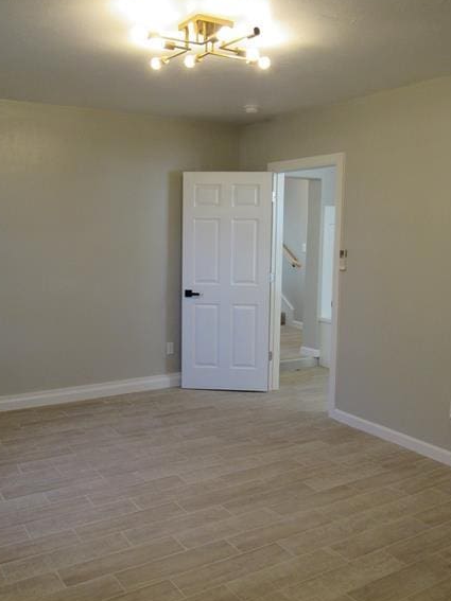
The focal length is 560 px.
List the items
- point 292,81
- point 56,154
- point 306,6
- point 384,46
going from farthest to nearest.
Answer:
point 56,154 → point 292,81 → point 384,46 → point 306,6

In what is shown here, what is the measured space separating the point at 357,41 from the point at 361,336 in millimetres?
2265

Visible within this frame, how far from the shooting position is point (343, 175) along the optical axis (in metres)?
4.59

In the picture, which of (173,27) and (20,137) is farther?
(20,137)

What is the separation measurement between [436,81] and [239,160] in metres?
2.40

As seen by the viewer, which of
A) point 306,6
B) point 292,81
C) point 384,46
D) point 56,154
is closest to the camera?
point 306,6

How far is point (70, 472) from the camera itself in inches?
142

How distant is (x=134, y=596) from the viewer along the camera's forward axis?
239cm

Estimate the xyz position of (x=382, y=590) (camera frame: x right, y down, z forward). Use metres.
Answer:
(0.68, 1.26, 2.50)

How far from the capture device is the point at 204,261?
542 centimetres

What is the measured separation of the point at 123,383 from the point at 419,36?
3.76m

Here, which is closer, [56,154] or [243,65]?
[243,65]

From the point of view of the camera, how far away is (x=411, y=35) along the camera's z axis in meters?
2.94

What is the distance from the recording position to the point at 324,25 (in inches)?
111

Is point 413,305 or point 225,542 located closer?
point 225,542

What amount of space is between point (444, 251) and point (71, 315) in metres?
3.10

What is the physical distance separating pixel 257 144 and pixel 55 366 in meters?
2.88

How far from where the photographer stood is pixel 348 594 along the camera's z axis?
8.09 feet

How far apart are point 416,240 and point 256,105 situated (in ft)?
5.73

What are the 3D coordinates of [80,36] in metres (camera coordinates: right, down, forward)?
(-0.77, -1.41, 2.93)

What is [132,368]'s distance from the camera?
5377 millimetres

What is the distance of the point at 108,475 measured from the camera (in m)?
3.56

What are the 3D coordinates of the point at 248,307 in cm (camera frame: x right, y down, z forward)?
(22, 7, 545)
